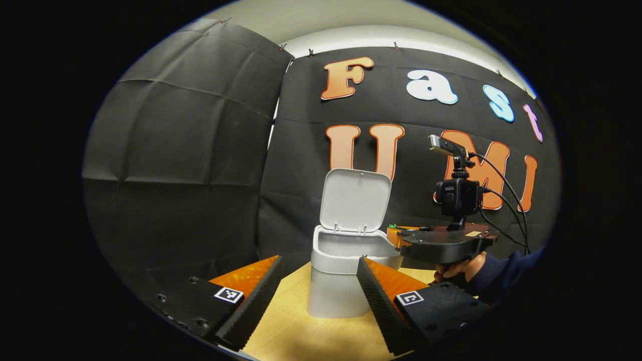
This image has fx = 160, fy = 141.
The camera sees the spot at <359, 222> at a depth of 50.5 cm.
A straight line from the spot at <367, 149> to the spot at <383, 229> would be 40.9 cm long.
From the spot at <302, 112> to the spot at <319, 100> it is 12.8 cm.
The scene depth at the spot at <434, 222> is 53.8 cm.
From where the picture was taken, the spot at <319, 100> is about 79.7 cm away.
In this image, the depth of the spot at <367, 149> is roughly 67.3 cm.
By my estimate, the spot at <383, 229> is 63.6 cm from the camera.
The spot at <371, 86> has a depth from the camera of 65.8 cm.
